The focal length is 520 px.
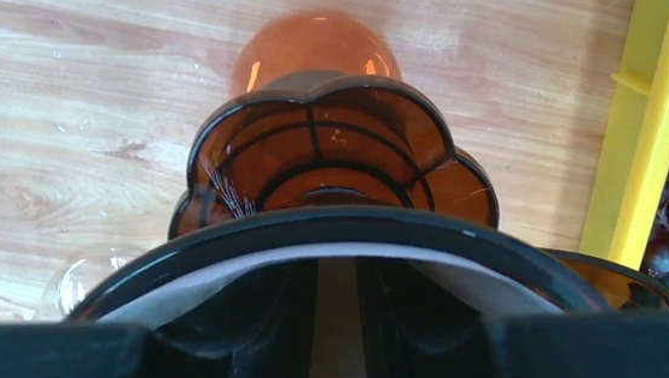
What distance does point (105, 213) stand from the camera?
0.988ft

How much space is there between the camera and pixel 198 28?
9.99 inches

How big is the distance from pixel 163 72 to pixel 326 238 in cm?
21.1

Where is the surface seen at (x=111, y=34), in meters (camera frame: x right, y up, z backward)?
(-0.111, 0.077, -0.254)

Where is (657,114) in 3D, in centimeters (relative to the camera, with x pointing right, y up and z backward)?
(14.2, 3.3, -22.1)

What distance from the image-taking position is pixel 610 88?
10.91 inches

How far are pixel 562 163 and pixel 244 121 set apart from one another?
22.6 cm

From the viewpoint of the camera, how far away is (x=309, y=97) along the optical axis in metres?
0.131

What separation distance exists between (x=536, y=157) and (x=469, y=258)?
23.1cm

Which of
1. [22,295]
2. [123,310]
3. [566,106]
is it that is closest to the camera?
[123,310]

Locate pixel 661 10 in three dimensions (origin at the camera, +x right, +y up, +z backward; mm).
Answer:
(150, 82, -229)

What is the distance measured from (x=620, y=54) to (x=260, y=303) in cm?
26.3

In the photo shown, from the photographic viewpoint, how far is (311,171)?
132 mm

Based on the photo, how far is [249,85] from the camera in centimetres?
26.2

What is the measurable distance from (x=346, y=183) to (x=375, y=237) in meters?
0.047

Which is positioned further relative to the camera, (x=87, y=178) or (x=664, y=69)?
(x=87, y=178)

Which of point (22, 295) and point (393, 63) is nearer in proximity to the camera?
point (393, 63)

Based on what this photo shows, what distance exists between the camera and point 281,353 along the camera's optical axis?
0.078m

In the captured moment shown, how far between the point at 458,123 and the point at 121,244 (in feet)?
0.688

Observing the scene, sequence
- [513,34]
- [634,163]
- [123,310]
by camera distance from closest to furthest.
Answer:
[123,310] < [634,163] < [513,34]

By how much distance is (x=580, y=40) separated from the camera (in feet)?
0.866

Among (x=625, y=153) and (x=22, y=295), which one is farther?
(x=22, y=295)

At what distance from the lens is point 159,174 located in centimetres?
29.1
